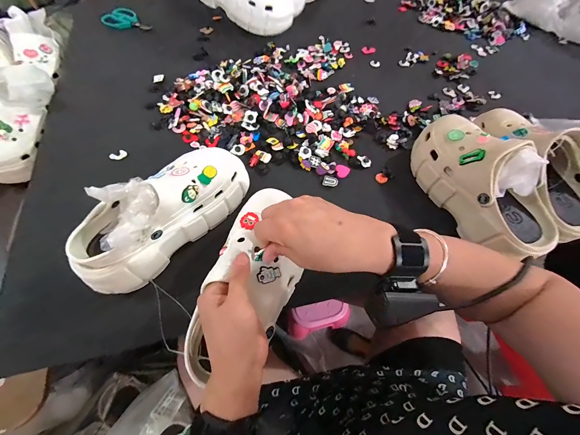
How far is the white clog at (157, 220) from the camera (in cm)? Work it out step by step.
Opposite edges: (65, 253), (248, 191)
Real size ≈ 27.7 cm
Size in the image = √((248 - 65)² + (253 - 191)²) = 193 px
Focal length ≈ 260 px
Distance = focal length · real size / size in the image = 260 · 27.7 / 193 = 37.3 cm
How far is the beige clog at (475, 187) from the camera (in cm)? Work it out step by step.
Opposite edges: (411, 173), (557, 226)
Real size ≈ 25.0 cm
Size in the image = √((557 - 411)² + (226 - 173)²) = 155 px
Distance = focal length · real size / size in the image = 260 · 25.0 / 155 = 41.9 cm
